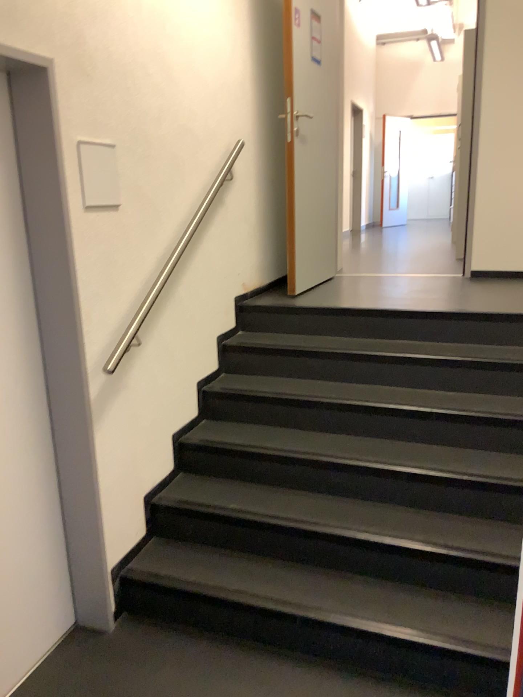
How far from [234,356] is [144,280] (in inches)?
34.7

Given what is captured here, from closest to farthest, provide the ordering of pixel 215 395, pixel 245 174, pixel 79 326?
pixel 79 326
pixel 215 395
pixel 245 174

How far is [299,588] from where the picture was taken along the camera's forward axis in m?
2.16

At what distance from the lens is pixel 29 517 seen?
2.01 m

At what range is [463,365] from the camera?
9.13ft

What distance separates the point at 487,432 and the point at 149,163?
1810mm

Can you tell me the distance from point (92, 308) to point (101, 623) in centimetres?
120

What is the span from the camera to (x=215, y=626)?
218cm

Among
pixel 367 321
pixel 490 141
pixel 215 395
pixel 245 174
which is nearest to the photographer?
pixel 215 395

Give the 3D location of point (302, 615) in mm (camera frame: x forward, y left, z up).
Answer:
(2057, -149, -973)

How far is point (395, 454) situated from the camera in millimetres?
2453

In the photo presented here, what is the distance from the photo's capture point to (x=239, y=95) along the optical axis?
10.7ft

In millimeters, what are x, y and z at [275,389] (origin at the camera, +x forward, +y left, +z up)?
(2855, -73, -239)

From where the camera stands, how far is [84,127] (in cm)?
196

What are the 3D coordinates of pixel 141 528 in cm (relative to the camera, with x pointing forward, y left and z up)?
(246, 50, -80)

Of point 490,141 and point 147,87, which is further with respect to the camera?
point 490,141

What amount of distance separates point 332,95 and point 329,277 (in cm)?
111

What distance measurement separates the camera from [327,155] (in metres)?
3.55

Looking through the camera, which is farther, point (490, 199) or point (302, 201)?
point (490, 199)

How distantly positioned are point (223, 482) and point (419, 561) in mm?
905

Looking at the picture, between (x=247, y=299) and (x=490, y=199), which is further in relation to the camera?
(x=490, y=199)

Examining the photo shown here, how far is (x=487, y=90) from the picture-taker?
12.1 ft

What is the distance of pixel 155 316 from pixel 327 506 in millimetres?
1071
